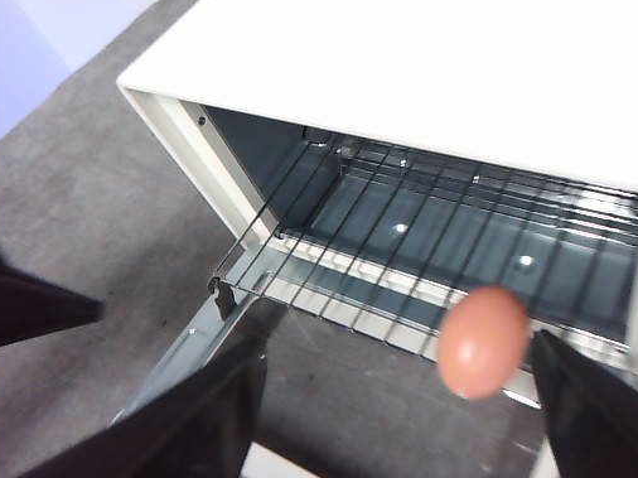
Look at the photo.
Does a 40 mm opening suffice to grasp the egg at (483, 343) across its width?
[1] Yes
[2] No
2

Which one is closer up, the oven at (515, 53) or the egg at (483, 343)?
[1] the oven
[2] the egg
1

